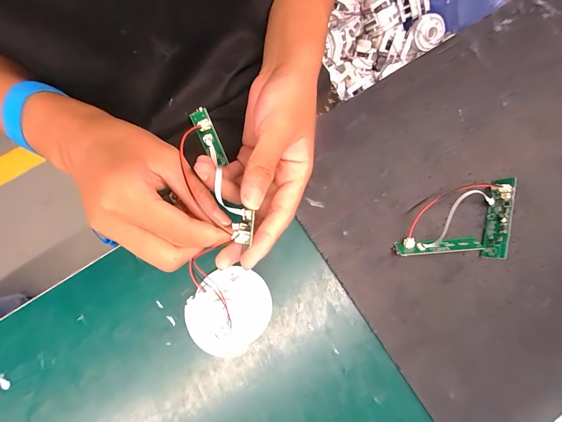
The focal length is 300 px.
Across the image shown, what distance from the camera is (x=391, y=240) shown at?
302 mm

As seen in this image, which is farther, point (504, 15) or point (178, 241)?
point (504, 15)

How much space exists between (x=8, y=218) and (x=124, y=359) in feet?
3.774

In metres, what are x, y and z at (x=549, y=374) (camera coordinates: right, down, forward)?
(0.241, 0.147, 0.274)

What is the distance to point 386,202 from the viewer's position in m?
0.310

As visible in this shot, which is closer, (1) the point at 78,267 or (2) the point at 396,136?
(2) the point at 396,136

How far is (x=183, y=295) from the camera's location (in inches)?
11.44

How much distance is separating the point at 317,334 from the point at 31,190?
1.281 m

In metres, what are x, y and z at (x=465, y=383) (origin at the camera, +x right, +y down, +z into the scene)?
(0.167, 0.156, 0.276)

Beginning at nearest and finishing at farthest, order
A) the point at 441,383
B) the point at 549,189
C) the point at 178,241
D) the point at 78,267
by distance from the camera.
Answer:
the point at 178,241 < the point at 441,383 < the point at 549,189 < the point at 78,267

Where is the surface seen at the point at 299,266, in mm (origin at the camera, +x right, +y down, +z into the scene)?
(18, 55, 301)

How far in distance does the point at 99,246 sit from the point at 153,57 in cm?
109.1

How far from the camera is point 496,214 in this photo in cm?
29.6

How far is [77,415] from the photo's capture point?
27.0cm

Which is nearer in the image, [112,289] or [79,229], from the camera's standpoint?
[112,289]

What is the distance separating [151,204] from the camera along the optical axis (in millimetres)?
182

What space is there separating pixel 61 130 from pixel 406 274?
1.033 feet

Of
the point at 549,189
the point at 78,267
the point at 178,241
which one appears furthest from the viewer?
the point at 78,267

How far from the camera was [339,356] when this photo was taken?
286 millimetres

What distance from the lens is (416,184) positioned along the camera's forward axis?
0.311 m

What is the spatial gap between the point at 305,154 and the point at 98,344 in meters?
0.257

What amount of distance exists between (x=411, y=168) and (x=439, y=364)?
18.8 centimetres

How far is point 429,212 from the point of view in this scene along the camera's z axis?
0.309 metres
